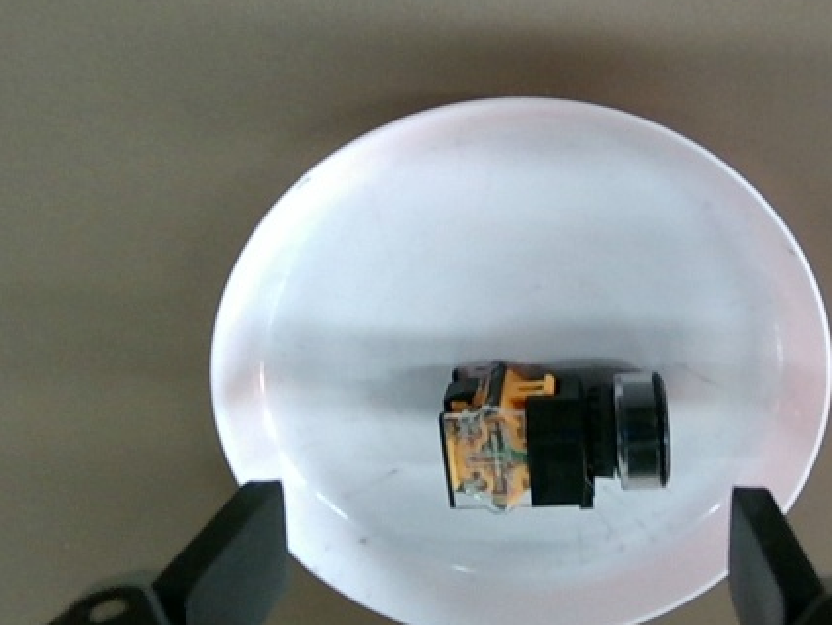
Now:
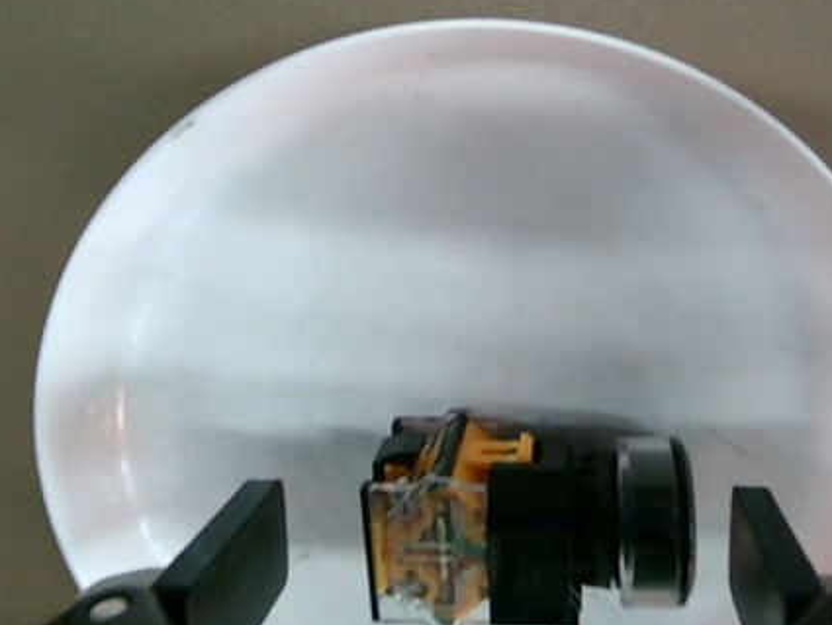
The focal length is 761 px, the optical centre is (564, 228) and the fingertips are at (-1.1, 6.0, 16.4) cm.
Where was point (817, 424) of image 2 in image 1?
[756, 356]
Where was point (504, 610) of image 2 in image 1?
[540, 495]
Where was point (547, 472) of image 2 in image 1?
[565, 401]
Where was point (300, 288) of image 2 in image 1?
[382, 280]
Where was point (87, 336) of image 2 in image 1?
[240, 324]
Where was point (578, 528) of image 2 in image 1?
[588, 437]
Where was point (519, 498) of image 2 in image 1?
[547, 420]
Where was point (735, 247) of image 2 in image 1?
[690, 236]
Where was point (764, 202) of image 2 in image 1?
[709, 203]
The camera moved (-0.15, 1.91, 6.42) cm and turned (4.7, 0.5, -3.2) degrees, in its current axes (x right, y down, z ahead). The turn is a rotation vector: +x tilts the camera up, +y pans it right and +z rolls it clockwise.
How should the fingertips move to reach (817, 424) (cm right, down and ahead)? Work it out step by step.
In image 1: (756, 356)
Lens distortion: small
With the camera's turn undone = (756, 356) rotated by (-4.7, -0.5, 3.2) degrees = (743, 431)
Disparity in x = 743 - 817 = -74 px
Pixels from centre = 743 - 564 = 179 px
Depth = (focal length * move right - pixels from centre * move ahead) / disparity = (761 * (-0.15) - 179 * 6.42) / (-74) = (-114.15 - 1149.18) / (-74) = -1263.33 / (-74) = 17.1 cm
Right of the camera = (x - centre x) * depth / focal length = (817 - 564) * 17.1 / 761 = 5.7 cm
Down from the camera = (y - centre y) * depth / focal length = (424 - 228) * 17.1 / 761 = 4.4 cm
Offset = (right, down, depth) - fingertips = (5.7, 4.4, 17.1) - (-1.1, 6.0, 16.4) = (6.8, -1.6, 0.7) cm
Between the fingers? no
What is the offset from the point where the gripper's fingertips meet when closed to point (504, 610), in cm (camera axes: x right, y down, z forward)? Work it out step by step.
In image 1: (540, 495)
Lens distortion: small
With the camera's turn undone = (540, 495) rotated by (-4.7, -0.5, 3.2) degrees = (515, 565)
Disparity in y = 565 - 610 = -45 px
Pixels from centre = 565 - 228 = 337 px
Depth = (focal length * move down - pixels from centre * move ahead) / disparity = (761 * 1.91 - 337 * 6.42) / (-45) = (1453.51 - 2163.54) / (-45) = -710.03 / (-45) = 15.8 cm
Right of the camera = (x - centre x) * depth / focal length = (504 - 564) * 15.8 / 761 = -1.2 cm
Down from the camera = (y - centre y) * depth / focal length = (610 - 228) * 15.8 / 761 = 7.9 cm
Offset = (right, down, depth) - fingertips = (-1.2, 7.9, 15.8) - (-1.1, 6.0, 16.4) = (-0.1, 1.9, -0.6) cm
Between the fingers? no
